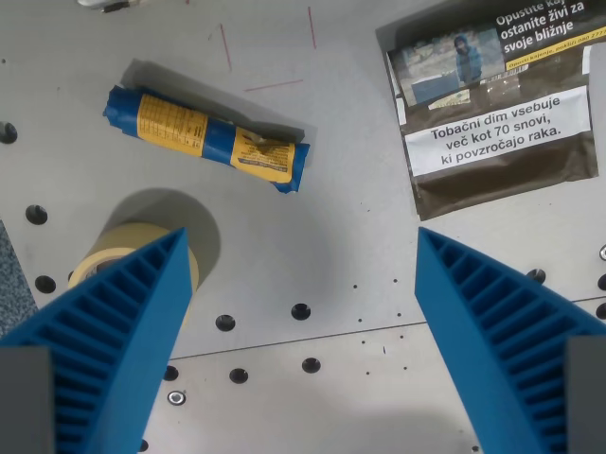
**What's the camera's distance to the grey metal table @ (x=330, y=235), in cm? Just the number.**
49.1

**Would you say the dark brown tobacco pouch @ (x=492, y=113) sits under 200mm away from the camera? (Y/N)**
N

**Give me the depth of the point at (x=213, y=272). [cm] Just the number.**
50.4

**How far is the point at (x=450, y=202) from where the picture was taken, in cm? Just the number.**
47.1

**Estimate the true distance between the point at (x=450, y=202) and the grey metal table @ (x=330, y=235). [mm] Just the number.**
103

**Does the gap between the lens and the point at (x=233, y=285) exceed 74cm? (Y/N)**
N

